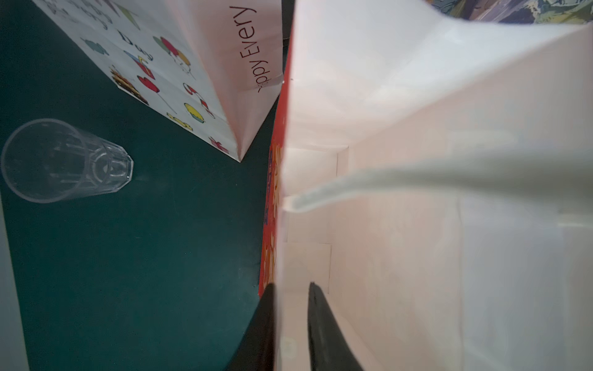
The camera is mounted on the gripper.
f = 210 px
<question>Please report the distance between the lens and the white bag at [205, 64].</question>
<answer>Roughly 12.0 centimetres.</answer>
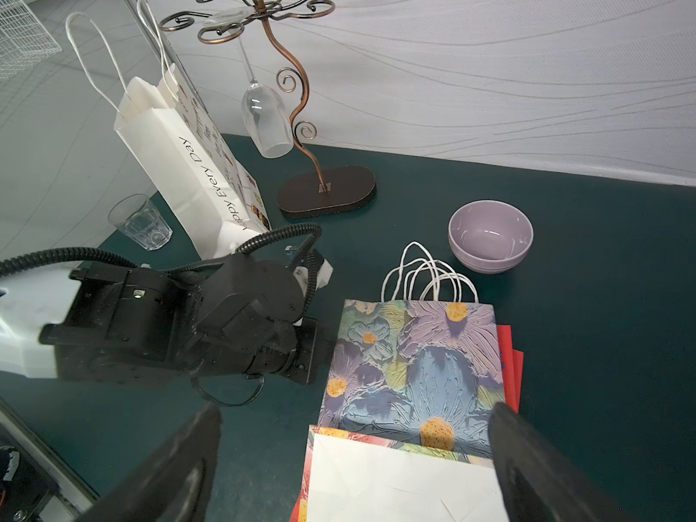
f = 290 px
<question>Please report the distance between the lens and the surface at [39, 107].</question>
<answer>Roughly 58.6 centimetres.</answer>
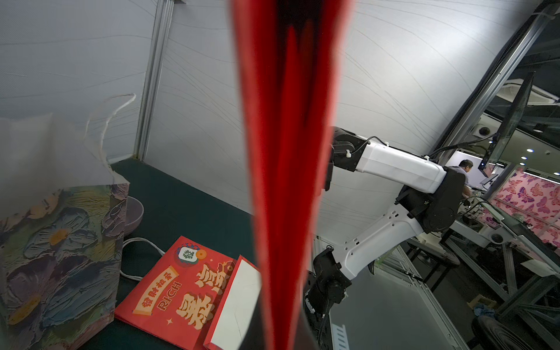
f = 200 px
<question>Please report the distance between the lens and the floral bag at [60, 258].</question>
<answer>Roughly 22.0 centimetres.</answer>
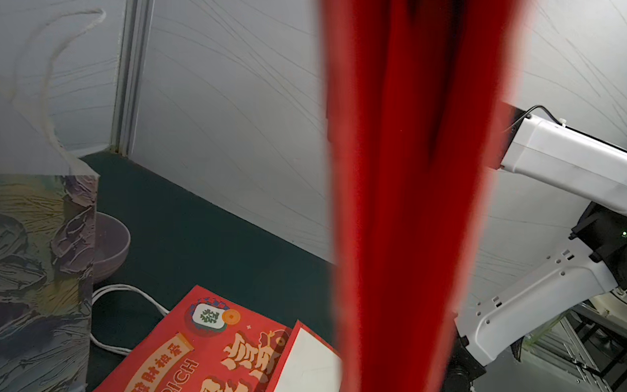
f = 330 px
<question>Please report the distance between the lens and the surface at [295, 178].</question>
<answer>Roughly 76.8 centimetres.</answer>
